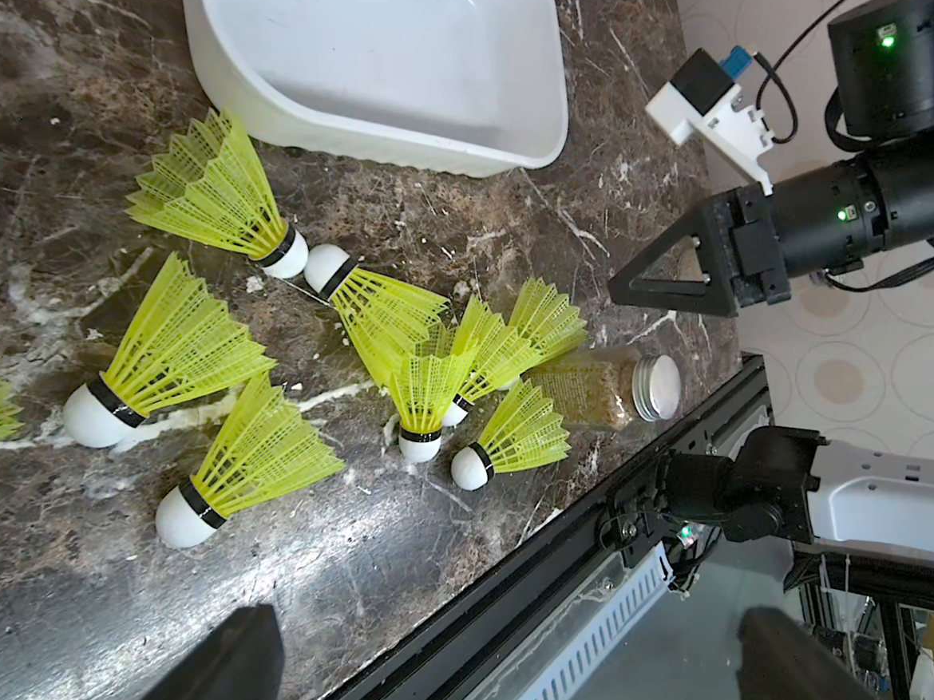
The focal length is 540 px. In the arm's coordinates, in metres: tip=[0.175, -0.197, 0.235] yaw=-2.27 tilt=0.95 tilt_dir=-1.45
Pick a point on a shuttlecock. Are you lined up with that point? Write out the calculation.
Shuttlecock: at (187, 353)
Spot straight below the gripper: (190, 506)
Offset right in the picture ≈ -0.012 m
Offset up in the picture ≈ 0.061 m
Picture right, in the arm's axes = (cos(yaw), sin(yaw)) = (cos(-2.27), sin(-2.27)) = (-0.644, -0.765)
Picture up, in the arm's axes = (-sin(yaw), cos(yaw)) = (0.765, -0.644)
Move = offset right × picture right + offset up × picture up = -0.012 × (-0.644, -0.765) + 0.061 × (0.765, -0.644) = (0.054, -0.030) m
Target = tip + move = (0.175, -0.197) + (0.054, -0.030) = (0.229, -0.227) m
Distance to move = √(0.054² + (-0.030)²) = 0.062 m
Lined up (within 0.02 m)? 0.062 ≥ 0.02, so no
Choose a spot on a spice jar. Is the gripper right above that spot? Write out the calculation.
Spice jar: at (607, 389)
Spot straight below the gripper: (190, 506)
Offset right in the picture ≈ 0.236 m
Offset up in the picture ≈ 0.056 m
Picture right, in the arm's axes = (cos(yaw), sin(yaw)) = (cos(-2.27), sin(-2.27)) = (-0.644, -0.765)
Picture up, in the arm's axes = (-sin(yaw), cos(yaw)) = (0.765, -0.644)
Move = offset right × picture right + offset up × picture up = 0.236 × (-0.644, -0.765) + 0.056 × (0.765, -0.644) = (-0.109, -0.217) m
Target = tip + move = (0.175, -0.197) + (-0.109, -0.217) = (0.066, -0.414) m
Distance to move = √((-0.109)² + (-0.217)²) = 0.243 m
Lined up (within 0.02 m)? 0.243 ≥ 0.02, so no
